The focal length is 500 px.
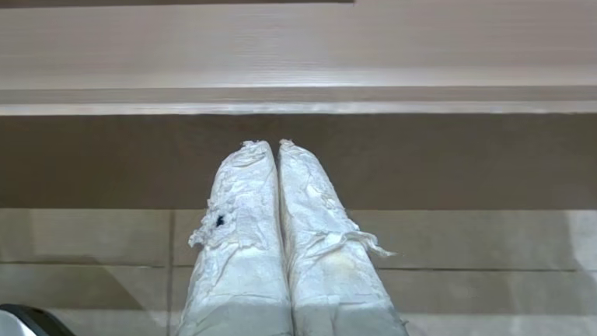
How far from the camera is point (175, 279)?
2.059 feet

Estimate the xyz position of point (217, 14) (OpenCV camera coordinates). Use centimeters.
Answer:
(-7.5, -13.7, 45.4)

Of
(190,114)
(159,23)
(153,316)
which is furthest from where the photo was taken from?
(153,316)

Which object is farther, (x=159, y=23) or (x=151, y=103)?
(x=159, y=23)

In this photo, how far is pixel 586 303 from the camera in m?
0.66

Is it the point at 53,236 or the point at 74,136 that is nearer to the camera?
the point at 74,136

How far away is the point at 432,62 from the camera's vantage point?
1.504ft

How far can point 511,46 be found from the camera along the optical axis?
18.35 inches

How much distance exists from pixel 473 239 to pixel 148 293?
41.7cm

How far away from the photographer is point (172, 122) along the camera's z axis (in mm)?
239

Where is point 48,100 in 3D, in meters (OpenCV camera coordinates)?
(-0.118, -0.032, 0.226)

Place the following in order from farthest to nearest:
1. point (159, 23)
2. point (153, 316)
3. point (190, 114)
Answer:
point (153, 316) > point (159, 23) > point (190, 114)

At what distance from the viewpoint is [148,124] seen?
0.788ft

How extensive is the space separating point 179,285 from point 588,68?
0.49 meters

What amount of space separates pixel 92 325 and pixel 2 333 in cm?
23.1

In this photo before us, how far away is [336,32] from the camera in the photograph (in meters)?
0.46

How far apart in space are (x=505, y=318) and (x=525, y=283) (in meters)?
0.05

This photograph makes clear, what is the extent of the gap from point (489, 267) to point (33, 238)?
58.6 centimetres

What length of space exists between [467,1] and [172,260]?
437 mm

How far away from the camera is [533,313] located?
0.65 m

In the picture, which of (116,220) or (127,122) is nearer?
(127,122)

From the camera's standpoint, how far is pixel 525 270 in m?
0.67

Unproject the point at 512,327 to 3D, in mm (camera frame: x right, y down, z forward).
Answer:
(255, 195, 645)
